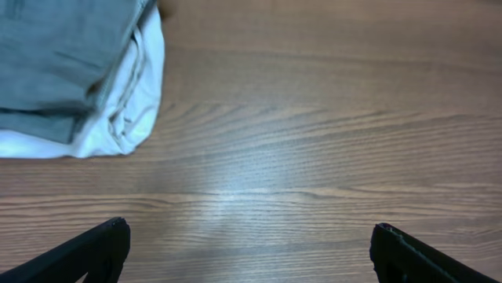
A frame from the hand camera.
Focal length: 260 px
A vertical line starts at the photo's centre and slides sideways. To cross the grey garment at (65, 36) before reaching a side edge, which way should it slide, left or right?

Left.

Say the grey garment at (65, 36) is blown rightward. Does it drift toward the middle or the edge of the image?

The middle.

